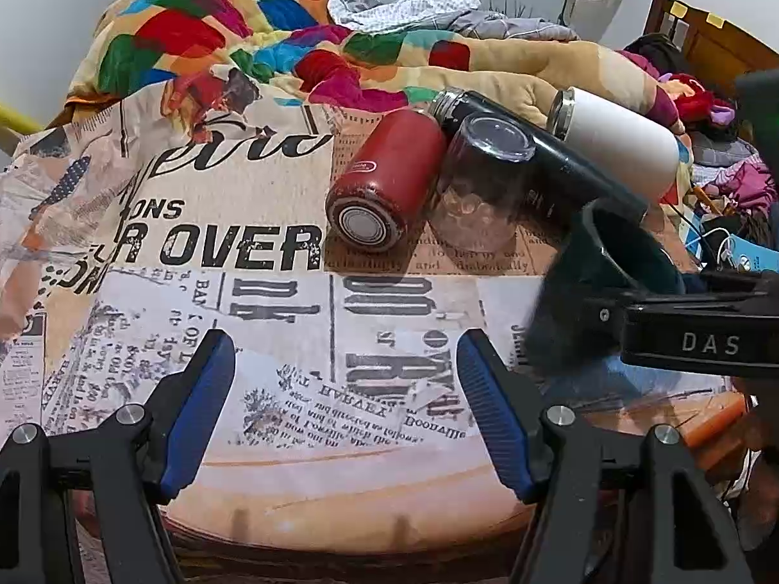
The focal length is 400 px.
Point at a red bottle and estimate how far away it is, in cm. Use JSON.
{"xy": [376, 200], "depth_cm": 23.5}
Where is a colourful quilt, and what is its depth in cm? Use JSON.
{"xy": [251, 55], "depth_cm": 72.2}
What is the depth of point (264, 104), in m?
0.509
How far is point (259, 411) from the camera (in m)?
0.197
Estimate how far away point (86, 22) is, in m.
1.337
